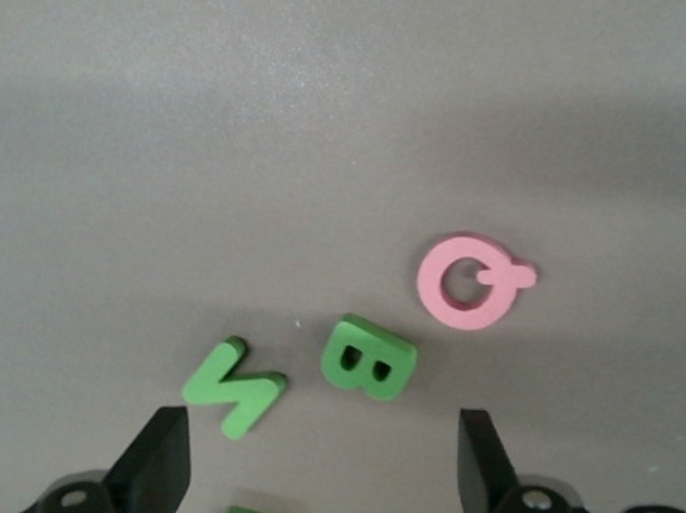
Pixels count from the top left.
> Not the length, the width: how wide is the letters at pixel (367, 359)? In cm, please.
3.2 centimetres
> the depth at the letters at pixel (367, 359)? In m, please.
0.217 metres
